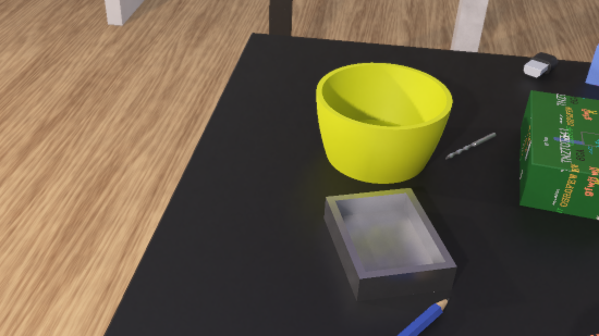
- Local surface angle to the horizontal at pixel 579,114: 0°
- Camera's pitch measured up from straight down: 54°
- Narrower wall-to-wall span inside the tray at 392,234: 5.5cm
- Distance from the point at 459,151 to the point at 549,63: 19.0cm
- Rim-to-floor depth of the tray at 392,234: 1.5cm
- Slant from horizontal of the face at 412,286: 90°
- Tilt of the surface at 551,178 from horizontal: 90°
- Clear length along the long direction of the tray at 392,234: 7.5cm
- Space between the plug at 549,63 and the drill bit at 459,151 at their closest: 12.6cm
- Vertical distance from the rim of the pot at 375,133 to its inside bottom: 5.0cm
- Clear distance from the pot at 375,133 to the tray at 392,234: 2.7cm
